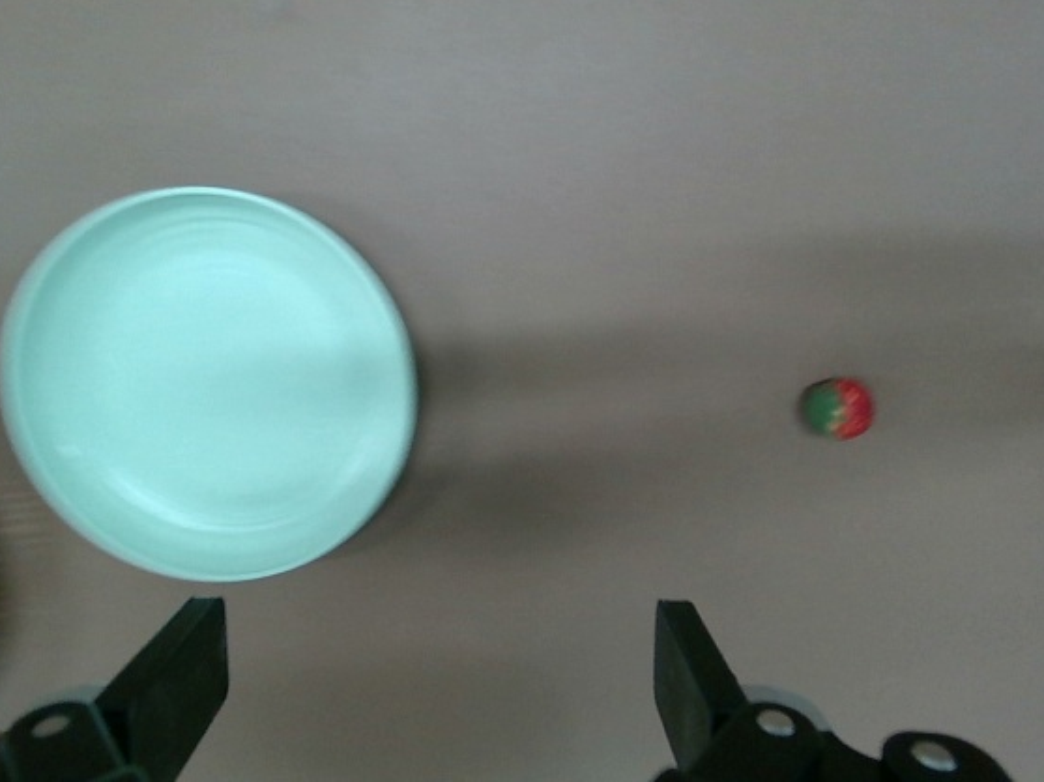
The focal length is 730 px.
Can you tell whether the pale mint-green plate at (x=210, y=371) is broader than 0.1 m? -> Yep
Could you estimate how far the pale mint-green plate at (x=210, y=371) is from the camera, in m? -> 0.372
